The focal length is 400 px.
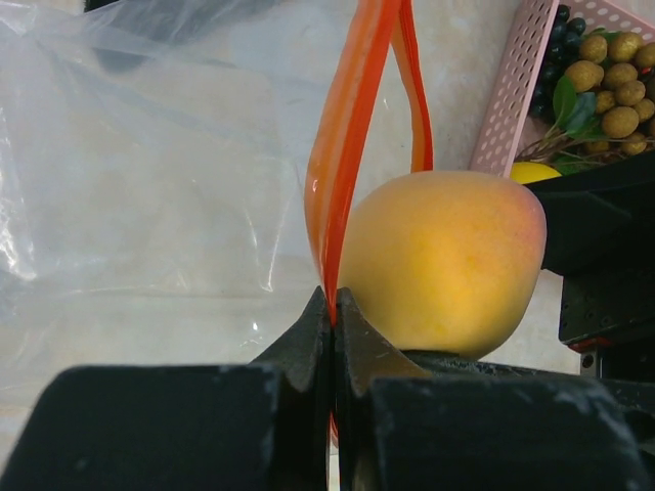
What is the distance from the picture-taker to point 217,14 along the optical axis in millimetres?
356

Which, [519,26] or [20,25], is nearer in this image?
[20,25]

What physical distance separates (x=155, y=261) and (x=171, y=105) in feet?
0.446

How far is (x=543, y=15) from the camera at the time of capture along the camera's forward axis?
1.165ft

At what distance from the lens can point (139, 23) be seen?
13.14 inches

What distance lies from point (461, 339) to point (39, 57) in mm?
391

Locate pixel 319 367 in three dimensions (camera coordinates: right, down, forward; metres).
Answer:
(-0.003, 0.025, 0.081)

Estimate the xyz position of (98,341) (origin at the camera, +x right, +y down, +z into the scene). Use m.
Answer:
(-0.192, 0.078, 0.325)

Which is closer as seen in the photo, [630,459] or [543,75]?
[630,459]

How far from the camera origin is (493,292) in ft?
0.435

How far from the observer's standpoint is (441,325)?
13.4cm

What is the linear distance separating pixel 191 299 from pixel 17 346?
135mm

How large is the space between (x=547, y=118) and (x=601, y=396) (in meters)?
0.447

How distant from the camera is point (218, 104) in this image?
0.355 m

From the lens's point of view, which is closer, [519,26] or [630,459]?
[630,459]

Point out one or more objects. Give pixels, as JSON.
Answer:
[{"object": "clear zip-top bag", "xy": [133, 184]}, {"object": "yellow lemon", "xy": [534, 172]}]

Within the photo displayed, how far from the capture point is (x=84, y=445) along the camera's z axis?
0.100 ft

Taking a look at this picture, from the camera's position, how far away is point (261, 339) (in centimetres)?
35.3
